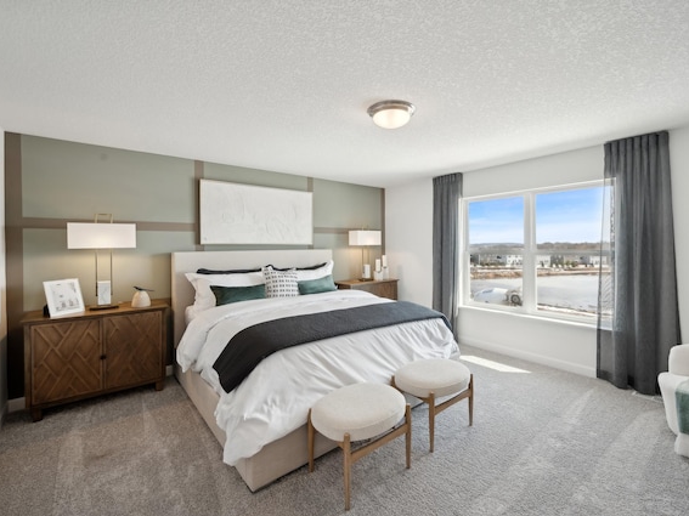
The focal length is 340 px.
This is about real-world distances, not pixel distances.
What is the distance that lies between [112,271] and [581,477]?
4230mm

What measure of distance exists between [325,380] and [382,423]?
50cm

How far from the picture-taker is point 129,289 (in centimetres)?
357

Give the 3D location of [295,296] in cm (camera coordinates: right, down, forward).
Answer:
(-53, 43, 375)

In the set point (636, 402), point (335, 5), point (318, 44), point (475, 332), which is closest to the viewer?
point (335, 5)

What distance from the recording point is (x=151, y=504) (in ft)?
6.14

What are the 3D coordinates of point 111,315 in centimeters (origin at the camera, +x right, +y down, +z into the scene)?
(-206, 51, 305)

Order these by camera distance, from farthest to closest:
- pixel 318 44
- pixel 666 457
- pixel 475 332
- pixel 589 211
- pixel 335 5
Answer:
1. pixel 475 332
2. pixel 589 211
3. pixel 666 457
4. pixel 318 44
5. pixel 335 5

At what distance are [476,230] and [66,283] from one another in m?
4.69

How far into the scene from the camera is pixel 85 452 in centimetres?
236

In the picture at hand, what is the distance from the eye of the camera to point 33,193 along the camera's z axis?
313cm

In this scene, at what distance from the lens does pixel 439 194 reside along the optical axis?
489 centimetres

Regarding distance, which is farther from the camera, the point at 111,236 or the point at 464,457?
the point at 111,236

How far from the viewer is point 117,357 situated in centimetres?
309

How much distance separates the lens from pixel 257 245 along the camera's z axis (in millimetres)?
4460

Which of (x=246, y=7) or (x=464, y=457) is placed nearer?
(x=246, y=7)

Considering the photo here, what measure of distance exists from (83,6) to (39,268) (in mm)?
2631

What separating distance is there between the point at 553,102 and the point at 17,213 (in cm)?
451

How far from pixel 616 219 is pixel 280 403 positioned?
11.6ft

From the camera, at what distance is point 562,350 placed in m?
3.77

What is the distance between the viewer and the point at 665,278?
2.97 metres

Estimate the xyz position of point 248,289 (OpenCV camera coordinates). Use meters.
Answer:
(-1.01, 0.34, 3.61)

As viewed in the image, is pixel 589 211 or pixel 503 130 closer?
pixel 503 130
